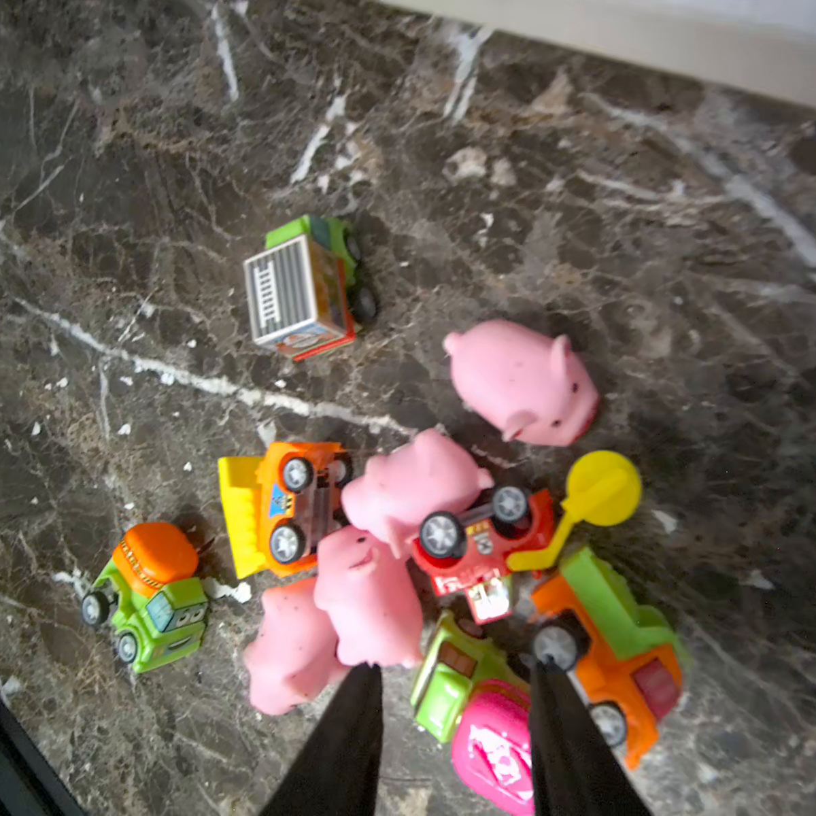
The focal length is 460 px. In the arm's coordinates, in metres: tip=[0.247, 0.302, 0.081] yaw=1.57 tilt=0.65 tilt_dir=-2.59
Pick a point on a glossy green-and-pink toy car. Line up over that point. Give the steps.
Glossy green-and-pink toy car: pixel (447, 685)
Spot straight below the gripper: (509, 609)
Error right in the image ≈ -0.016 m
Error up in the image ≈ -0.019 m
Image right, in the arm's axes = (cos(yaw), sin(yaw)) = (cos(1.57), sin(1.57)) = (0.001, 1.000)
Image up, in the arm's axes = (-sin(yaw), cos(yaw)) = (-1.000, 0.001)
Move = error right · image right + error up · image up = -0.016 · (0.001, 1.000) + (-0.019) · (-1.000, 0.001) = (0.019, -0.016) m
New position = tip + move = (0.247, 0.302) + (0.019, -0.016) = (0.266, 0.286) m
Distance to move = √(0.019² + (-0.016)²) = 0.025 m
Lined up before the move (within 0.02 m)? 0.025 ≥ 0.02, so no
